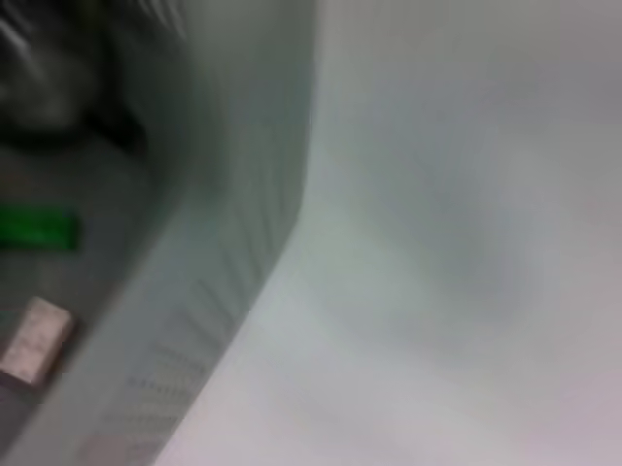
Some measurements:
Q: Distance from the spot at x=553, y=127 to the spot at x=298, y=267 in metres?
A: 0.152 m
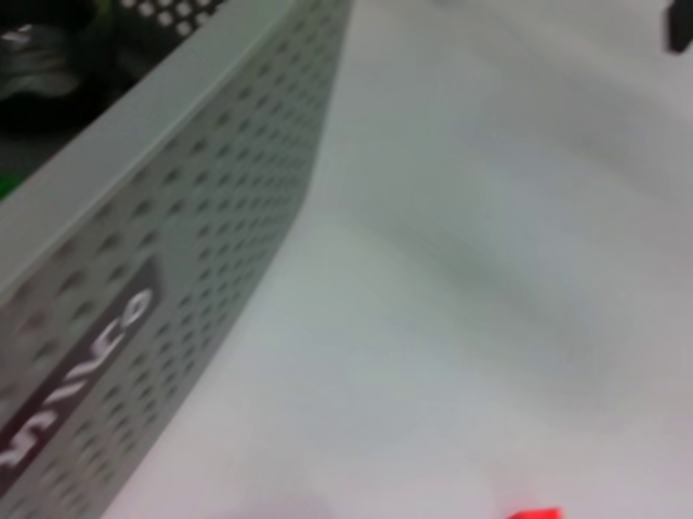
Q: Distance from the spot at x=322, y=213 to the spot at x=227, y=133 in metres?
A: 0.155 m
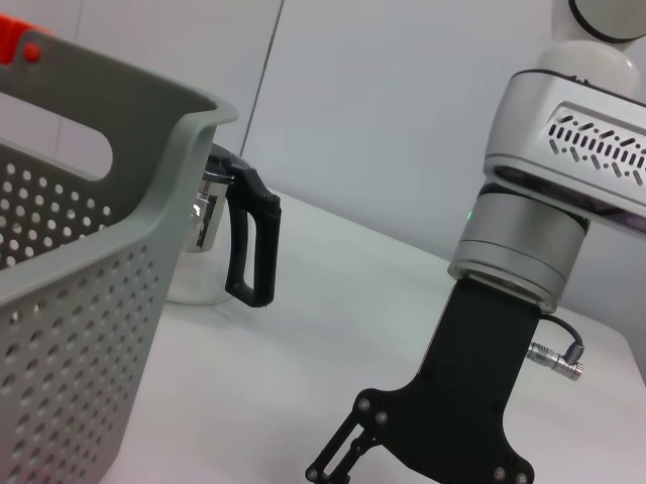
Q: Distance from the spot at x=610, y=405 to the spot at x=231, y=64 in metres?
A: 0.617 m
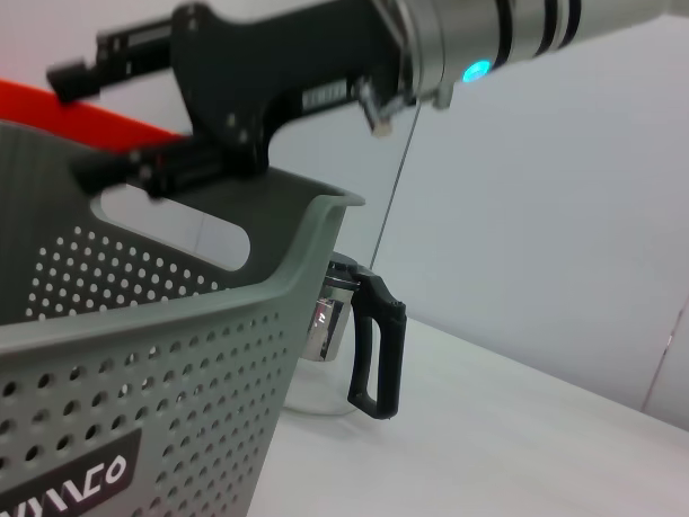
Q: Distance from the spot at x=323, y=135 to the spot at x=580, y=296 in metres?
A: 0.391 m
